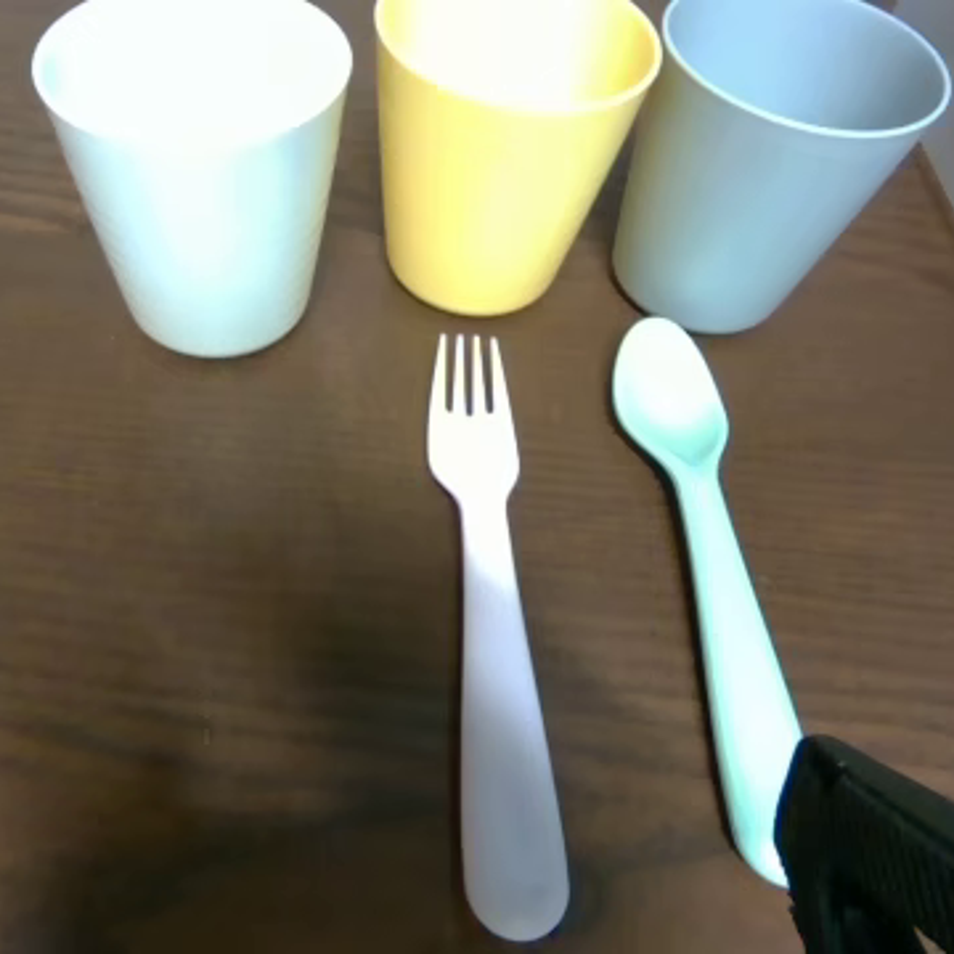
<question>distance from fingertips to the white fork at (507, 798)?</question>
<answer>Approx. 4.3 inches</answer>
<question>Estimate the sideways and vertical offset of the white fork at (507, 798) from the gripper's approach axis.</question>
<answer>Right by 1.3 inches / down by 3.0 inches</answer>
